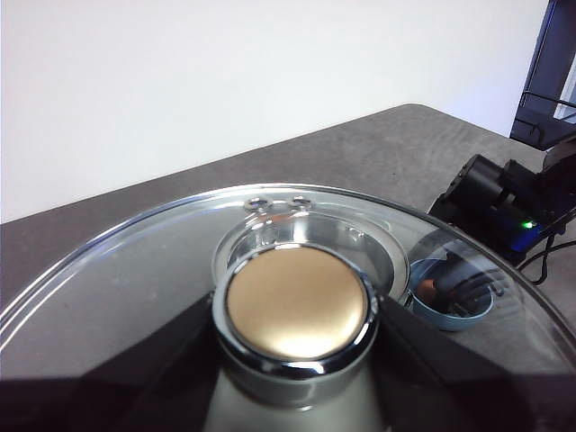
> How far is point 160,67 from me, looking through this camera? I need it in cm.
80 cm.
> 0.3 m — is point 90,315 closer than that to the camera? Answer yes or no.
Yes.
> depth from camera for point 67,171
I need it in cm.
80 cm.
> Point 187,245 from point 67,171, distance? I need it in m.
0.74 m.
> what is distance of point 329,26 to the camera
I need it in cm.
97 cm.
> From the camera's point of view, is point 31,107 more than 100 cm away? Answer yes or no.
No.
